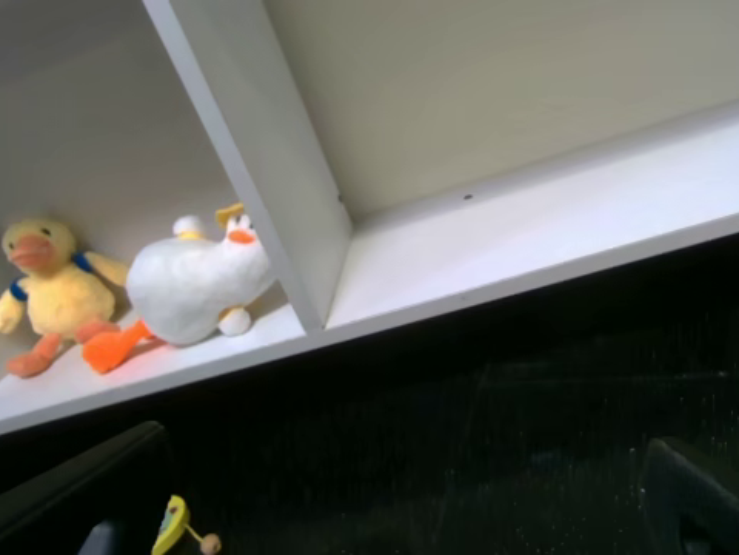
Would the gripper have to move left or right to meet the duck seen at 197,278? left
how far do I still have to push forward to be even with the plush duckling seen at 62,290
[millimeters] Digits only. 253
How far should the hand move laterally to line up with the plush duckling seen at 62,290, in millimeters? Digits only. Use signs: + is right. -310
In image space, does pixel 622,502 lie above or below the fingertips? below
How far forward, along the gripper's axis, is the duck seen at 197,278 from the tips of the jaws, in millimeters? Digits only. 194
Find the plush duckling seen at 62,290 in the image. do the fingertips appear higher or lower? lower
